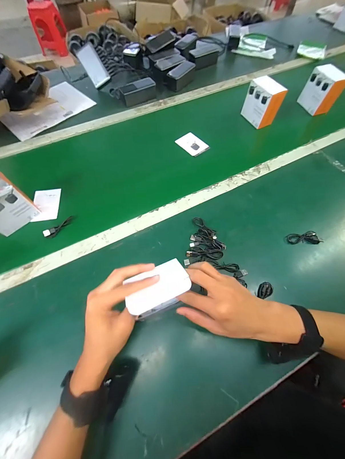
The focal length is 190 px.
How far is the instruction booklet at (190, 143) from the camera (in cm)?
63.4
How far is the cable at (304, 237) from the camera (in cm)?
46.9
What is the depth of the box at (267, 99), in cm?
64.0
